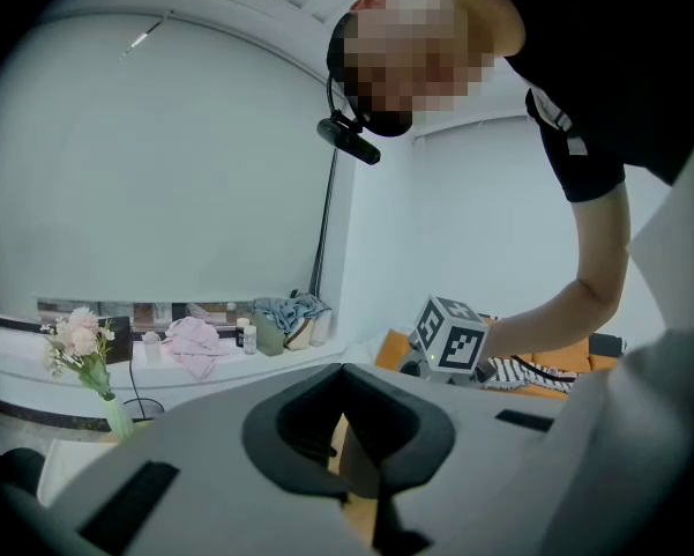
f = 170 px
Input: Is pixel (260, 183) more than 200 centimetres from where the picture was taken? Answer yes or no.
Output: no
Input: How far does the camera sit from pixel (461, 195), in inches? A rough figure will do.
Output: The depth is 61 inches.
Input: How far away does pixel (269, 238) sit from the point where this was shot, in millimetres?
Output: Estimated at 1064 millimetres.
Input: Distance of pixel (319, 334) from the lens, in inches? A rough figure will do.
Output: 43 inches or so.
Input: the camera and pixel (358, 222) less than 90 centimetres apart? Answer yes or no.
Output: no
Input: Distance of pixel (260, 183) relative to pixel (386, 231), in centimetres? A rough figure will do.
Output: ~107 centimetres
